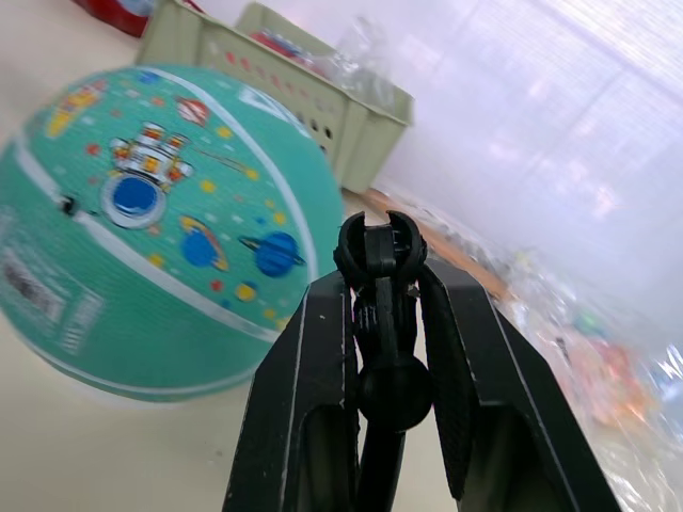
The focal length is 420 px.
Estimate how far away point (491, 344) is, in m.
0.067
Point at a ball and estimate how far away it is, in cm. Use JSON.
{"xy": [172, 208], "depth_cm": 15.2}
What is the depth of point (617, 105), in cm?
61.7
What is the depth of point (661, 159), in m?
0.626
